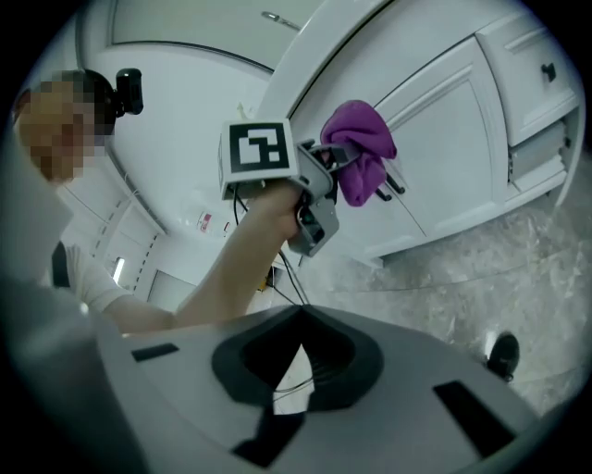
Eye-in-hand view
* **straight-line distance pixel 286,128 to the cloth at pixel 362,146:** 122 millimeters.
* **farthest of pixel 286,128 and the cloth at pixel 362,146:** The cloth at pixel 362,146.
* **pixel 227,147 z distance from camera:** 102 millimeters.
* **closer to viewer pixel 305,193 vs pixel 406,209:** Pixel 305,193.
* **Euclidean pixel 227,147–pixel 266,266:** 125 millimeters.
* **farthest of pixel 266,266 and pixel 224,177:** Pixel 266,266.
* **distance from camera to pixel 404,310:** 510 millimeters.
